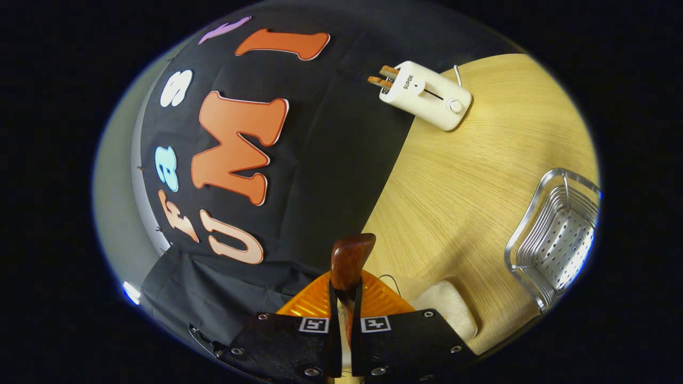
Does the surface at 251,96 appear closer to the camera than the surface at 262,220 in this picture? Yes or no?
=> Yes
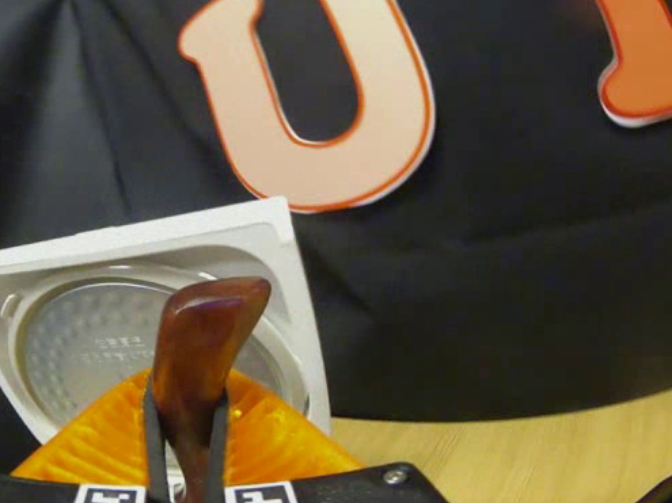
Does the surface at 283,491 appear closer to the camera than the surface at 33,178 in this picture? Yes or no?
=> Yes
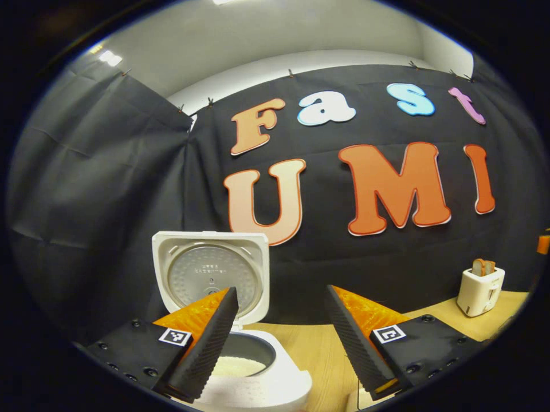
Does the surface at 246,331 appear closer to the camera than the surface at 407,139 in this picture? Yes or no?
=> Yes
